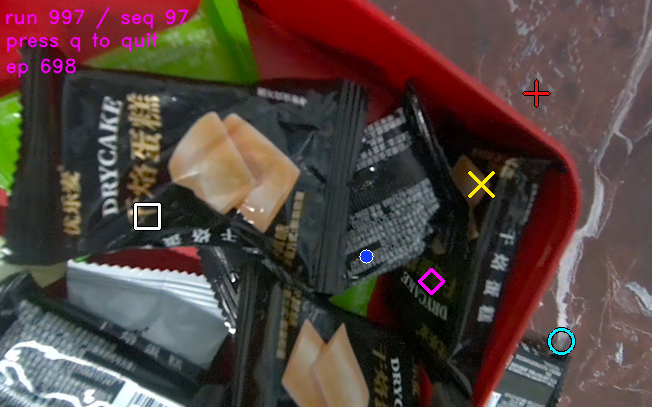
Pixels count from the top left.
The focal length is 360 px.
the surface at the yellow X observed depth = 0.112 meters.
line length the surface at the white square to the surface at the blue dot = 0.063 meters.
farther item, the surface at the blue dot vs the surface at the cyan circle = The surface at the cyan circle.
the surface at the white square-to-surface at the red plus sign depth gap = 0.068 meters.
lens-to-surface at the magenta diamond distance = 0.127 meters.
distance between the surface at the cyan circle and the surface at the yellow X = 0.148 meters.
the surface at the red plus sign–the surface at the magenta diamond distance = 0.098 meters.
